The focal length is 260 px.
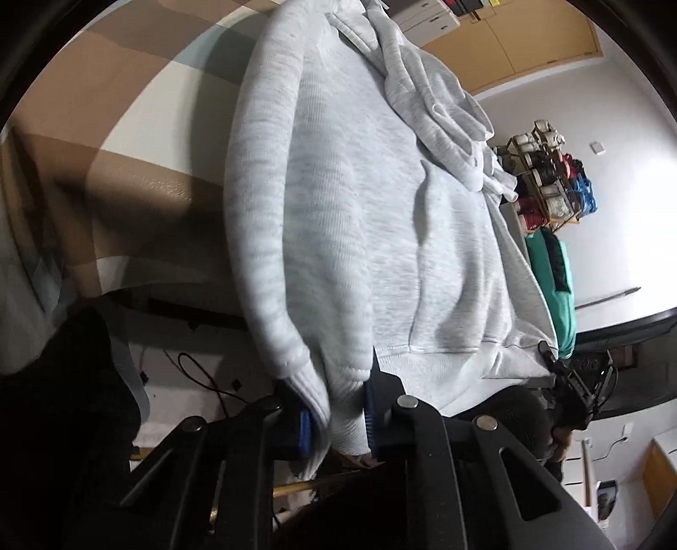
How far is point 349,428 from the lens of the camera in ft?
0.311

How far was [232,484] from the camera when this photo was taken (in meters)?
0.044

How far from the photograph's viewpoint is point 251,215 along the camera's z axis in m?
0.074

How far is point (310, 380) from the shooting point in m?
0.082

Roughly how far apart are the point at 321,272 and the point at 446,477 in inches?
2.90

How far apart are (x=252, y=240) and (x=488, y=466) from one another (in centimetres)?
9.0

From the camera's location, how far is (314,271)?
0.299ft

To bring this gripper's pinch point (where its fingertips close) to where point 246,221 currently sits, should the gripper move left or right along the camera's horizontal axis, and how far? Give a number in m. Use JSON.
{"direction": "left", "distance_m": 0.027}

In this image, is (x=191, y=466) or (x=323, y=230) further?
(x=323, y=230)

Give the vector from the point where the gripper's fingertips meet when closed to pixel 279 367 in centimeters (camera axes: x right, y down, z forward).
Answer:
(-1.8, -1.1, -5.3)

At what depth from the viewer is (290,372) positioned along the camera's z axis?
79 mm

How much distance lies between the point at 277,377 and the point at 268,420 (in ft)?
0.048

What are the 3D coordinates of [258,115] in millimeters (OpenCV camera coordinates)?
(-28, -61, 74)

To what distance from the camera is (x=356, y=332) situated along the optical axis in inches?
3.50

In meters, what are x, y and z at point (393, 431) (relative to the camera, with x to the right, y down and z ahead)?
(0.016, 0.041, 0.067)

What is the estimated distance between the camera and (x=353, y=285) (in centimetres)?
9.0

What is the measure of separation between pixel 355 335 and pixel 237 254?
0.153ft

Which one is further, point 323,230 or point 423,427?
point 323,230

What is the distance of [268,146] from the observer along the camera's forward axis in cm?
7.6

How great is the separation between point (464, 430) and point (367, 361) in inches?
1.62

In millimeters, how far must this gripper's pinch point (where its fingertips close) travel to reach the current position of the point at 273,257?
71

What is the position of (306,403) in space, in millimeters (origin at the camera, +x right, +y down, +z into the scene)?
(-10, 37, 80)

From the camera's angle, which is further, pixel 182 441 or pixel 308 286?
pixel 308 286

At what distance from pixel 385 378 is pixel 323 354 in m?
0.025
